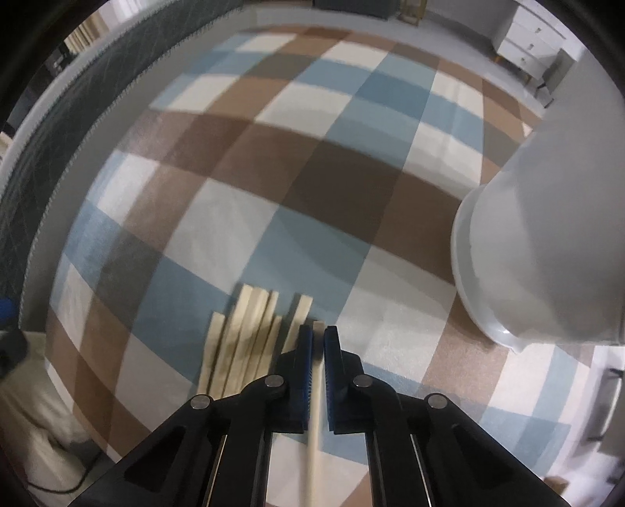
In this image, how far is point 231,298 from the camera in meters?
0.13

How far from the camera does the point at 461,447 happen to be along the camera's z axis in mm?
47

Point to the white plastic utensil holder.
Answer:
(546, 253)

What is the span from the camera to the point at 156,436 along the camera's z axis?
4.7 cm

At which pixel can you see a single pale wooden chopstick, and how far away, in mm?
[314,428], 117 mm

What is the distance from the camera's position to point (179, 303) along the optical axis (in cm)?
13.3

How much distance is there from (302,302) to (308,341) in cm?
3.2

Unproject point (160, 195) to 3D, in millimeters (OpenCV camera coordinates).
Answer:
(-122, -59, 150)

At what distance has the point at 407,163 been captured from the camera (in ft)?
0.50

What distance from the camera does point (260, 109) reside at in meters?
0.17

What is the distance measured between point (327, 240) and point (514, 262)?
0.10 metres

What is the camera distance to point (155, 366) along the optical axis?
0.12 m

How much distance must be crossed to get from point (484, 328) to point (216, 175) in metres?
0.20

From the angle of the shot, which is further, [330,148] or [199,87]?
[199,87]

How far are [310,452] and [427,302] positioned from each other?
0.11m

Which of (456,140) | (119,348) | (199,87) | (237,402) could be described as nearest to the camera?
(237,402)

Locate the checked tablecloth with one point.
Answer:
[312, 175]

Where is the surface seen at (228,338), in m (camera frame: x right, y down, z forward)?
(-0.051, 0.038, 0.126)

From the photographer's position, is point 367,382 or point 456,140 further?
point 456,140

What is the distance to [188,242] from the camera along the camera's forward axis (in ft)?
0.47
